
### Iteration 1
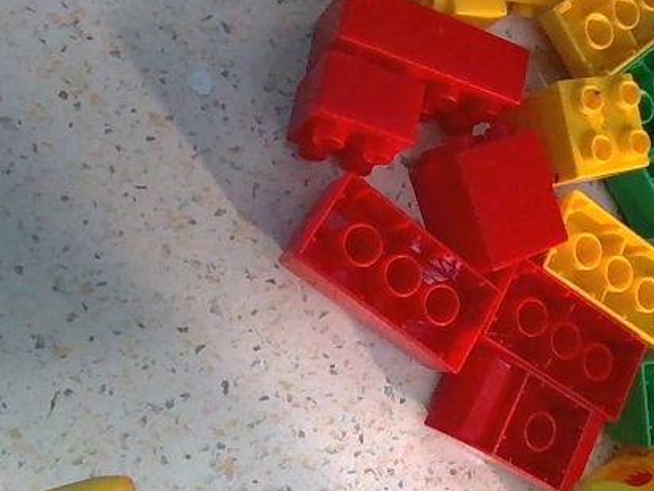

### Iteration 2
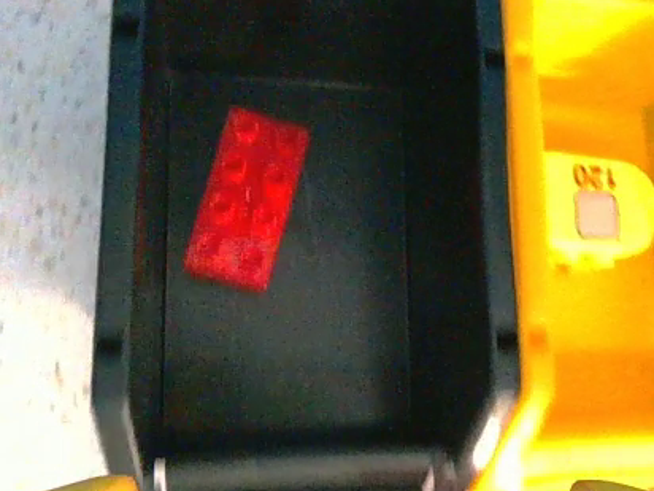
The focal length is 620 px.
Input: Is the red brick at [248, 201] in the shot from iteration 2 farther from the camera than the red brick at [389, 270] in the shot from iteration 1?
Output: Yep
